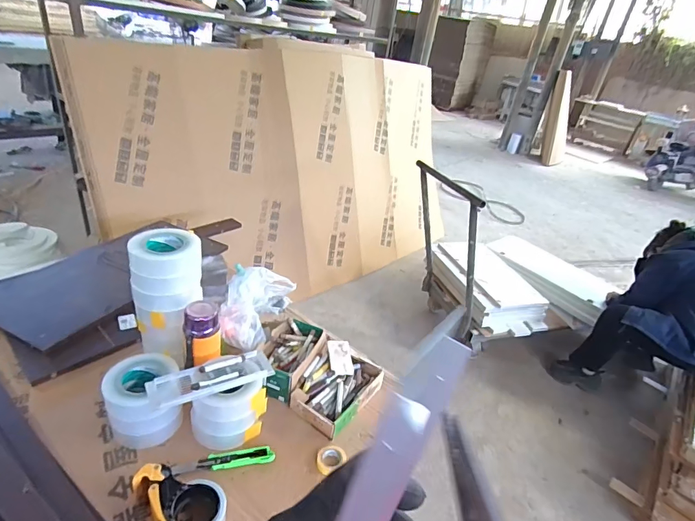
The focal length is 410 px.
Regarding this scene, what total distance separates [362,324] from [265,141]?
110.2cm

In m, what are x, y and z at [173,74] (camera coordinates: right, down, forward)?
(-0.808, -0.865, 1.905)

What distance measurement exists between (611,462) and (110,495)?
5.817ft

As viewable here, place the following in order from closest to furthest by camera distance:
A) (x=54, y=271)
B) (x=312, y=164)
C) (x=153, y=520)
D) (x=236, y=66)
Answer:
(x=153, y=520) → (x=54, y=271) → (x=236, y=66) → (x=312, y=164)

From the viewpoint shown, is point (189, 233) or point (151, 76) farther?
point (151, 76)

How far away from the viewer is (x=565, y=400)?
192.8 centimetres

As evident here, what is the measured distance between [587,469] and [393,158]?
6.852 feet

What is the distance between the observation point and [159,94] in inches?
73.91

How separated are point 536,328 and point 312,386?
149.5 cm

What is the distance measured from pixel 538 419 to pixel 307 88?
204.3 centimetres

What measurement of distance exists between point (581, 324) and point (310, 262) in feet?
4.928

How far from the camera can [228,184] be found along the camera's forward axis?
210.5 cm

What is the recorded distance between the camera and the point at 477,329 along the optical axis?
2008mm

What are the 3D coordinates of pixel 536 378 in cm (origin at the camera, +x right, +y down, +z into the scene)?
(91.4, 57.0, 198.5)

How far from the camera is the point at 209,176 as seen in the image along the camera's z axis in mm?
2059

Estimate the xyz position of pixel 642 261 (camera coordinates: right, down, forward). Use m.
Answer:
(1.406, 0.005, 1.957)

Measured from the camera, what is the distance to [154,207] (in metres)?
1.917

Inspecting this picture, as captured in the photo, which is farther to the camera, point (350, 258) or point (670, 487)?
point (350, 258)

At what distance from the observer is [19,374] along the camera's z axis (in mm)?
941

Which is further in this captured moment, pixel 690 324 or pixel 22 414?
pixel 690 324

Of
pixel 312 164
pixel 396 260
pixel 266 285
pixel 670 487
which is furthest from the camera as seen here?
pixel 396 260

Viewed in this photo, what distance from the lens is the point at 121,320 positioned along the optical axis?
1.133 m

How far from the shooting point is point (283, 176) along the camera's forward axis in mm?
2239
